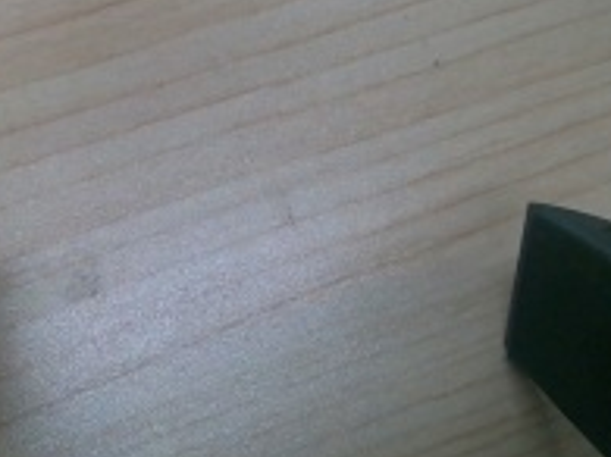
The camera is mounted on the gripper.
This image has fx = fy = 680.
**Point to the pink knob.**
I can't spot any pink knob.

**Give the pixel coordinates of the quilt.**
I don't see any quilt in this image.

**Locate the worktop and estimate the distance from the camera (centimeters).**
x=164, y=64, 12 centimeters

